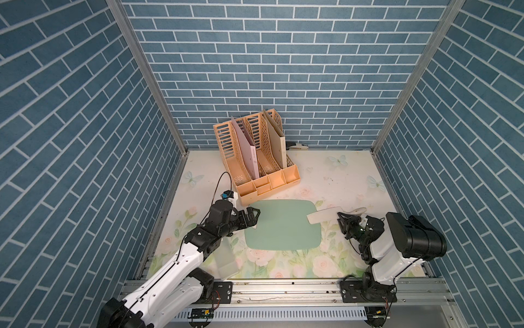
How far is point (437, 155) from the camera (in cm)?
80.9
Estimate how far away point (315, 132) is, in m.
1.179
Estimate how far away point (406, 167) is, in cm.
99.3
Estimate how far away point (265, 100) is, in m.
1.016
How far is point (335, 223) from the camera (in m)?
0.935
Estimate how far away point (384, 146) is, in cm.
119.6
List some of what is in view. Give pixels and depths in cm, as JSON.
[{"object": "green cutting board", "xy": [280, 225], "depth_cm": 92.7}, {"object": "beige folder", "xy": [279, 138], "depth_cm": 86.8}, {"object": "aluminium front rail", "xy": [440, 291], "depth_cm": 78.0}, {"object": "peach plastic file organizer", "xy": [253, 146], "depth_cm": 82.4}, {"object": "pink folder", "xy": [248, 149], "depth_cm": 83.4}]
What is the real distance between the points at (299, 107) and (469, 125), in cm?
66.3
